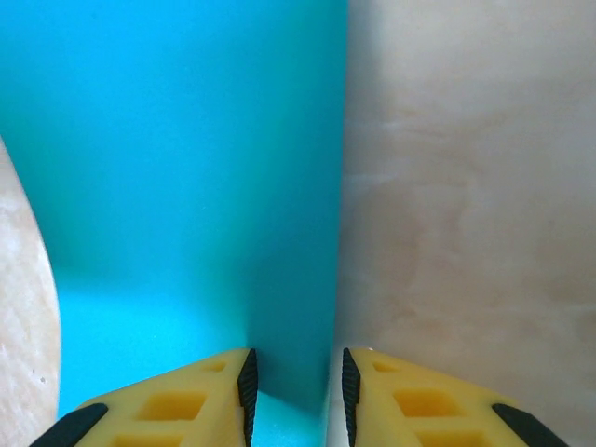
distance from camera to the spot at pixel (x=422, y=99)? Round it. I'd estimate 8 cm.
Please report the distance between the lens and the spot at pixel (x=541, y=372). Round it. I'd say 8 cm.
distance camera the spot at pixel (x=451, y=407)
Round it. About 7 cm.
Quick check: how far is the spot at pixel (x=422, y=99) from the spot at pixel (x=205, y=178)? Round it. About 6 cm apart.
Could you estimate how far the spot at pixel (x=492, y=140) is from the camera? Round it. That's 8 cm.
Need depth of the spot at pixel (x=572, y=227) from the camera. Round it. The depth is 7 cm.
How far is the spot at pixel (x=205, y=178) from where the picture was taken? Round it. It's about 9 cm away.
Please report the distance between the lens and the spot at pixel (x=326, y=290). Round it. 9 cm from the camera.
